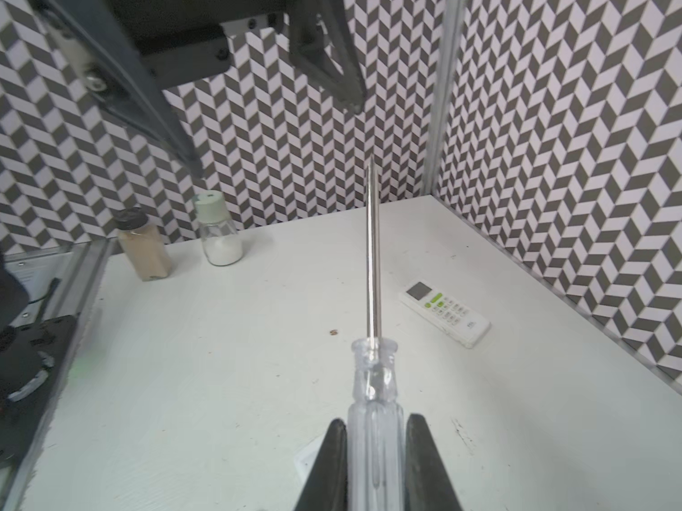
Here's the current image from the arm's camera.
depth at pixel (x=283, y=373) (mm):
387
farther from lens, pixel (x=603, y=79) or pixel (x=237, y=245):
pixel (x=237, y=245)
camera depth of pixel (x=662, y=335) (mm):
353
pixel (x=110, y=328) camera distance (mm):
458
